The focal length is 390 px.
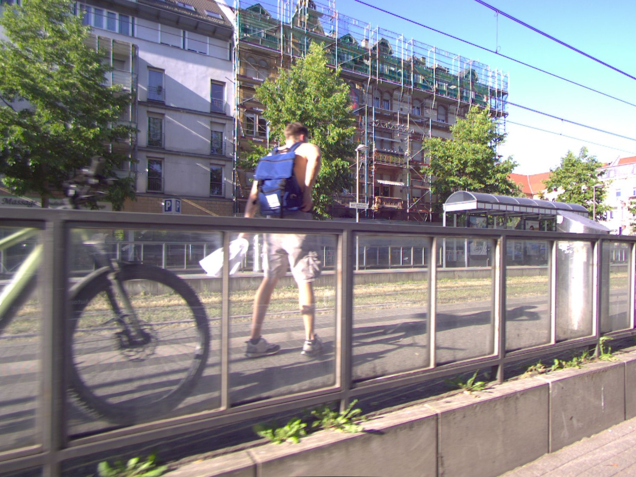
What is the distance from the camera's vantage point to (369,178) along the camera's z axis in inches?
1296

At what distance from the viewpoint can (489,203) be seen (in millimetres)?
16041

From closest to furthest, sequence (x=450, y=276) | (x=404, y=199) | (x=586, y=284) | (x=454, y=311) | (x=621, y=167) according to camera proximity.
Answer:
(x=586, y=284), (x=454, y=311), (x=450, y=276), (x=404, y=199), (x=621, y=167)

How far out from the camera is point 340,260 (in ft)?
6.42

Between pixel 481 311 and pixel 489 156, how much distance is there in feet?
89.9

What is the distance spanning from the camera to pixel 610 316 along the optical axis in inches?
129

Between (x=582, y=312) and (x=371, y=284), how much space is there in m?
7.59

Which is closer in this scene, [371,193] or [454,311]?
[454,311]

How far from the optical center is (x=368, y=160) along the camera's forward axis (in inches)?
1270

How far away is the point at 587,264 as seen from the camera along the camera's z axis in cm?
300

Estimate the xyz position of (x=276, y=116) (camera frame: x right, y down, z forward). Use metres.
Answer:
(-0.32, -0.90, 3.04)

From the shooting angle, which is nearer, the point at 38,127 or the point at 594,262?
the point at 594,262

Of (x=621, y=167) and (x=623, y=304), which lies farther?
(x=621, y=167)

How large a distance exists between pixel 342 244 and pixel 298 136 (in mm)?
1223

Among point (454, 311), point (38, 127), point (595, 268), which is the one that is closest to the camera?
point (595, 268)

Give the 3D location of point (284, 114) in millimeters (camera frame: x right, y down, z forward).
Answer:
(-253, -924, 3051)

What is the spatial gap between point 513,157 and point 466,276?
20.4 metres

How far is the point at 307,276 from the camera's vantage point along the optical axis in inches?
115

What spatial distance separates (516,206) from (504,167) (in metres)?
15.7

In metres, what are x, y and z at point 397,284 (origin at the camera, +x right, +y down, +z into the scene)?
(2.17, 1.20, 10.55)

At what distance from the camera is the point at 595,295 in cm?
316

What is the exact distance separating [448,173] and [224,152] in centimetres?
1689

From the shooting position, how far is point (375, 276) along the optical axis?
1257 cm
